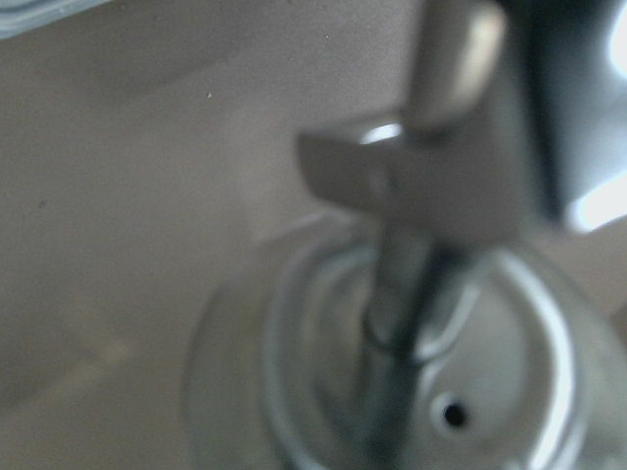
Q1. does the surface at (540, 283) sit closer to the lens than the surface at (599, 153) does
A1. no

Q2. does the surface at (606, 282) sit closer to the lens than the surface at (339, 89) does
A2. no

Q3. does the surface at (223, 375) sit closer to the lens than the surface at (399, 242) does
A3. no

Q4. camera to the surface at (427, 315) distance pls
Report lengths in inches. Tell me briefly.
A4. Roughly 6.8 inches from the viewpoint.

Q5. what is distance between the surface at (223, 375) and the surface at (399, 242)
Report lengths in inches. Tell me briefly.
A5. I get 4.1 inches.

